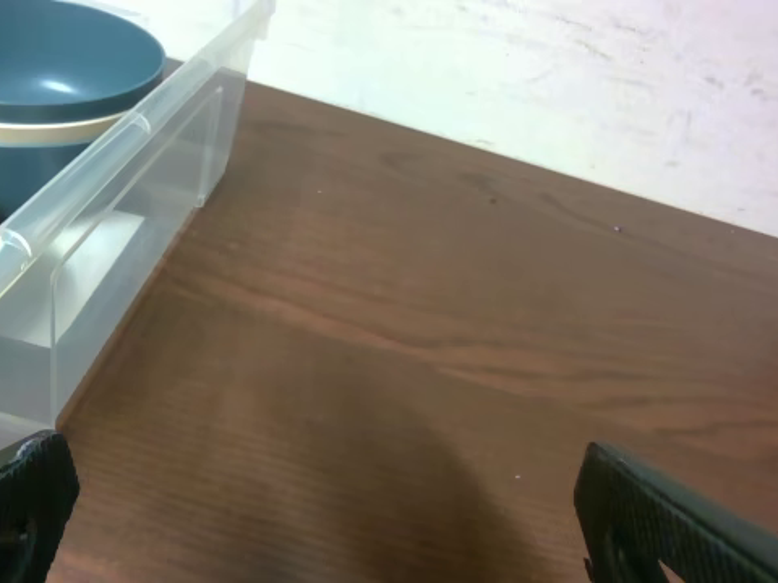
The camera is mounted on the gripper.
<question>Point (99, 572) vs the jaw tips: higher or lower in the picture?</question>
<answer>lower</answer>
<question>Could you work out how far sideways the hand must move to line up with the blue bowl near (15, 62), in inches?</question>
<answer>left by 8.5</answer>
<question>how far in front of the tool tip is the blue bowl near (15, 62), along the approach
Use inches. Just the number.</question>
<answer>13.0</answer>
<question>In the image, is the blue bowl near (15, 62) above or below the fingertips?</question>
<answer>above</answer>
